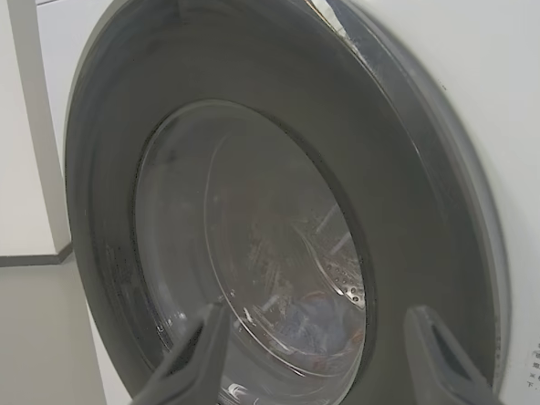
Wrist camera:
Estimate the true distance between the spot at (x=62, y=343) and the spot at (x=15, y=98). Around 96.6 centimeters.
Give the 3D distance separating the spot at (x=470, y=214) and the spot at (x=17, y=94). Around 183.8 centimeters.
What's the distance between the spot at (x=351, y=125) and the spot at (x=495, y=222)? Around 9.8 centimeters.
